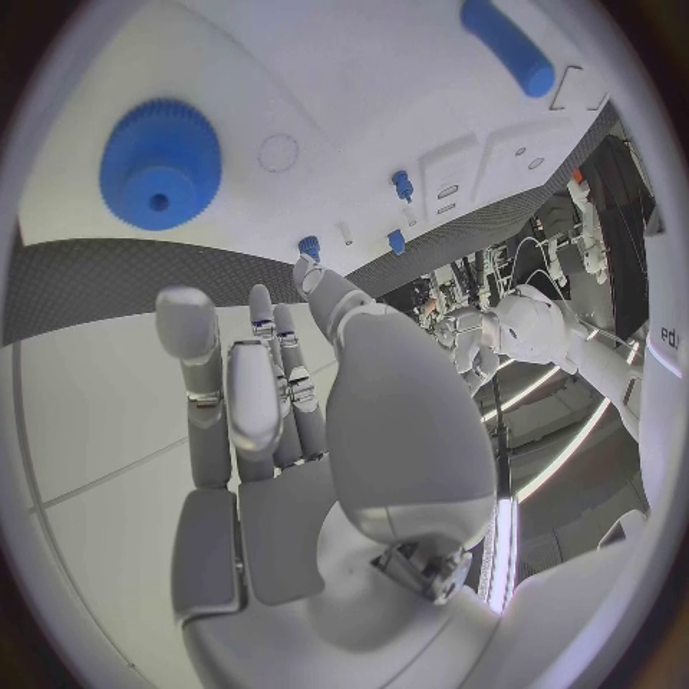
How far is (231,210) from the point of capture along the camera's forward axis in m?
0.116

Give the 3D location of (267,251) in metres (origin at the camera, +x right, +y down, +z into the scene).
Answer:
(-0.075, -0.079, 0.189)

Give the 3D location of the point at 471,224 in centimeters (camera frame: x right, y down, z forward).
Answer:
(25.6, -18.5, 29.4)

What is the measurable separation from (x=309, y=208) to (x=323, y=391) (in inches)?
42.19

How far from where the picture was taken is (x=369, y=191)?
0.153 m

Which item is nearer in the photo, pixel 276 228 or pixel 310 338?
pixel 276 228

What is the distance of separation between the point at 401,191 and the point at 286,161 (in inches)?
3.82

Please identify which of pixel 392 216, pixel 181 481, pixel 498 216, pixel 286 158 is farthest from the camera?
pixel 181 481

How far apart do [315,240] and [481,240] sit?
48.4 cm

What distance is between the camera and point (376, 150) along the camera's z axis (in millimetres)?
109

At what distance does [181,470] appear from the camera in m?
0.764

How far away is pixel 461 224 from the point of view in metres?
0.286

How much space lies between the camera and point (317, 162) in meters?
0.108

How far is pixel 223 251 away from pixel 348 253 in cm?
17.0

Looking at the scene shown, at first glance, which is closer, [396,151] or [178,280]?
[396,151]

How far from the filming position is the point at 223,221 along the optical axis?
122 millimetres

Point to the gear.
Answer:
(160, 162)

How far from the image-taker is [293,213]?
0.148m
